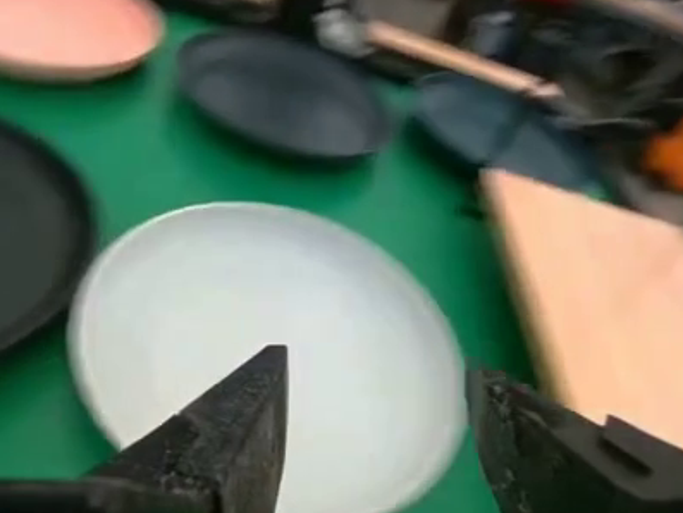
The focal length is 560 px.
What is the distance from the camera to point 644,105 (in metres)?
3.064

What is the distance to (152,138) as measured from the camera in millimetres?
386

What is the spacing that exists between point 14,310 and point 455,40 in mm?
2919

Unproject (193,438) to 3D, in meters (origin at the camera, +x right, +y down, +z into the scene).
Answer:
(-0.018, 0.023, 0.068)

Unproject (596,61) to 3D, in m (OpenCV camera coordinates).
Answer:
(1.522, -1.169, 3.424)

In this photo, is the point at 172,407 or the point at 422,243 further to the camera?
the point at 422,243

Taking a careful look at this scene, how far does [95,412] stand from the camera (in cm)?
22.1

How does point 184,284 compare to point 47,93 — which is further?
point 47,93

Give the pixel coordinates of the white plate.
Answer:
(245,345)

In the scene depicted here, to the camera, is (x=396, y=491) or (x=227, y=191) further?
(x=227, y=191)

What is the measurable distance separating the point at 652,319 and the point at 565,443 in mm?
343

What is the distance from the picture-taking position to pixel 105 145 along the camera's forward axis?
1.189ft

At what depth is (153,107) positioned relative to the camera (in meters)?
0.414

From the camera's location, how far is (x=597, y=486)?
61 mm

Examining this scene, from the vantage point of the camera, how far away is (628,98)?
132.38 inches

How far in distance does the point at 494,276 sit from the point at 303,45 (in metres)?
0.288

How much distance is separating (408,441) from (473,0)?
114.41 inches

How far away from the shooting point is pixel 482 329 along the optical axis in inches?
14.60
